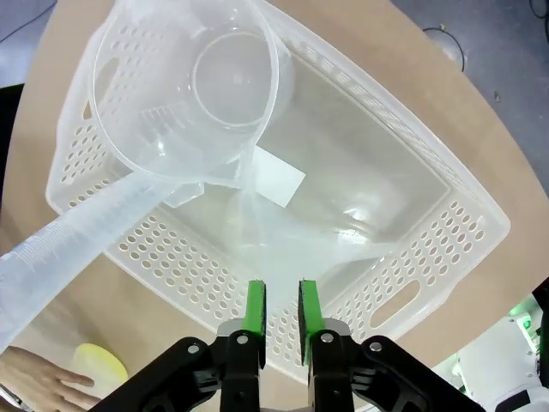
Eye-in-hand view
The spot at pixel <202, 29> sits 21.0 centimeters from the camera.
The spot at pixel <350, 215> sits 25.6 centimeters from the camera.
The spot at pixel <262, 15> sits 14.4 centimeters from the camera.
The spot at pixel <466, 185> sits 17.3 centimeters from the camera.
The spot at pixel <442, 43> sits 83.1 centimeters from the camera.
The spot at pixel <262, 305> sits 12.4 centimeters from the camera.
